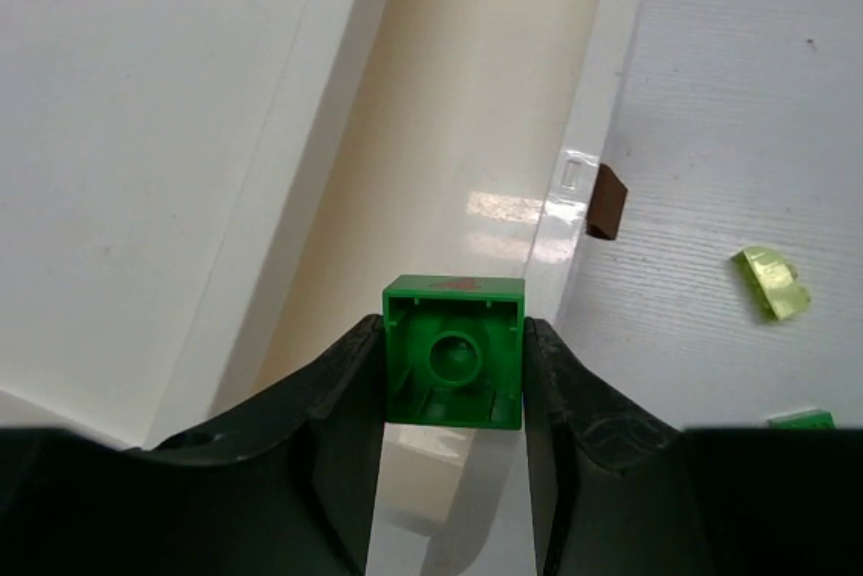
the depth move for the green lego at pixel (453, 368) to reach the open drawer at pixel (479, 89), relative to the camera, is farther
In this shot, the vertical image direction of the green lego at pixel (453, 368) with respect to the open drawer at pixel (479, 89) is down.
